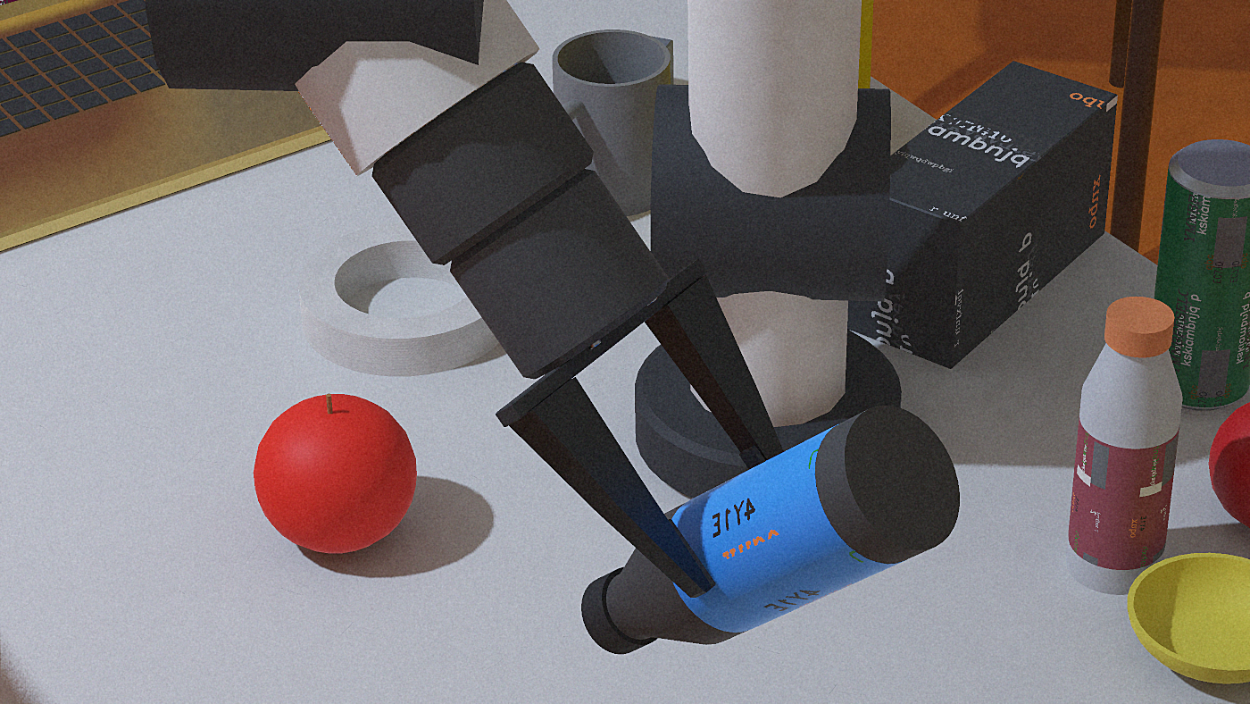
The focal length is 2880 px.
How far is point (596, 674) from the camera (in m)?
1.313
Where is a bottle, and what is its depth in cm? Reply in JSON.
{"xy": [788, 533], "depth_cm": 96.3}
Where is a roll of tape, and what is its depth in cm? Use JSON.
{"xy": [379, 335], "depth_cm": 149.8}
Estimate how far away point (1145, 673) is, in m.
1.308
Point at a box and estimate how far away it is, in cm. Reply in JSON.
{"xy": [990, 210], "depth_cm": 148.0}
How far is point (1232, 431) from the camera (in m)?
1.370
